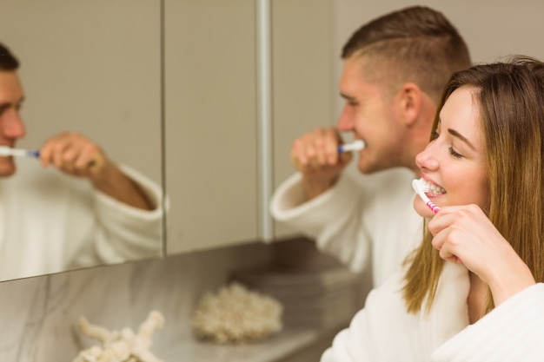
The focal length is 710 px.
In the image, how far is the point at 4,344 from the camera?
1203mm

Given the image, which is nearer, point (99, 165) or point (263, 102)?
point (99, 165)

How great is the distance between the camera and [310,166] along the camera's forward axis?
1.51 metres

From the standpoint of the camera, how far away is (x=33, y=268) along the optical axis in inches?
46.2

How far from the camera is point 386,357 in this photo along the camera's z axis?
121 centimetres

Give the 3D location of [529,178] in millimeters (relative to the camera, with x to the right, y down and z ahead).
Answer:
(363, -4, 1002)

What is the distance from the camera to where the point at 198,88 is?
5.04ft

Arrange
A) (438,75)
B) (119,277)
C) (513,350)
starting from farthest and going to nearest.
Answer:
(119,277) > (438,75) > (513,350)

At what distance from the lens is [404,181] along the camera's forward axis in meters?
1.40

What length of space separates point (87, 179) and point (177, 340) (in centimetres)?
58

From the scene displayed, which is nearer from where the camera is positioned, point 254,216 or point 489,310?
point 489,310

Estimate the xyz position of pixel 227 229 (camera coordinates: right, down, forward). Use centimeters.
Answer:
(-10, 11, 165)

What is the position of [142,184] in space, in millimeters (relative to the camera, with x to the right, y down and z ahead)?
(-252, 7, 1391)

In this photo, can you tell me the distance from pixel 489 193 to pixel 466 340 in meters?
0.23

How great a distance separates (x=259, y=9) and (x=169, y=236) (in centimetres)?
59

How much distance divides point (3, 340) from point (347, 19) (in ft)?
3.10

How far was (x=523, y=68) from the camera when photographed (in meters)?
1.04

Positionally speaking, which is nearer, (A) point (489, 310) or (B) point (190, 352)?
(A) point (489, 310)

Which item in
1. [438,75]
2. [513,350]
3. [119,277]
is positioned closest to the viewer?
[513,350]

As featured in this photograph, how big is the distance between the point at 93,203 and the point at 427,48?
2.20ft

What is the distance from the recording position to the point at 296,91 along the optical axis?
5.59 ft

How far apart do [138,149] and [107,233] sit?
0.17 m

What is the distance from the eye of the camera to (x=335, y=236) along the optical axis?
5.19 feet
